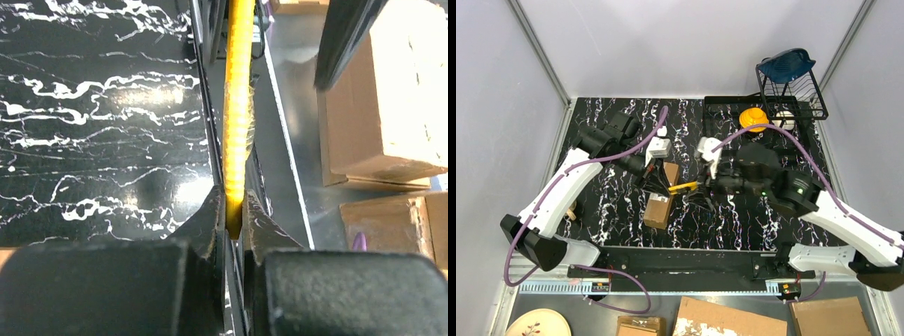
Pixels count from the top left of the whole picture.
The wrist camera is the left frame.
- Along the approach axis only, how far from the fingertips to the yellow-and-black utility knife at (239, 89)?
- 1.3 centimetres from the fingertips.
